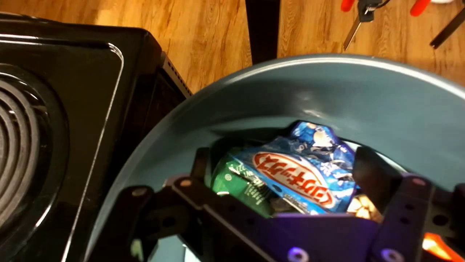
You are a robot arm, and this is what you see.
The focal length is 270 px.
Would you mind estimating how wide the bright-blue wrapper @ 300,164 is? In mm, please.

Approx. 77mm.

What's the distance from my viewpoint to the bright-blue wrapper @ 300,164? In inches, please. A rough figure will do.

Approx. 8in.

